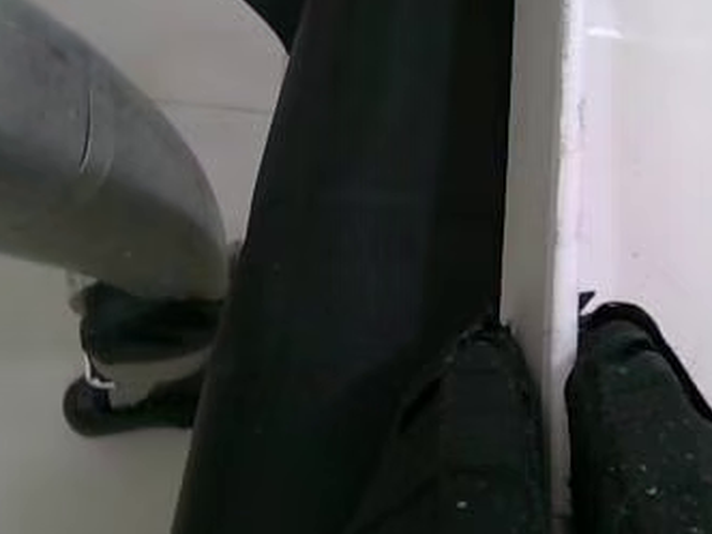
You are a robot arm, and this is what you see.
Seen from the camera, point (708, 481) lies at a depth of 6.5 centimetres.
The scene depth at point (33, 76) is 32.1 centimetres.
The camera is separated from point (387, 507) by 7.2 centimetres.
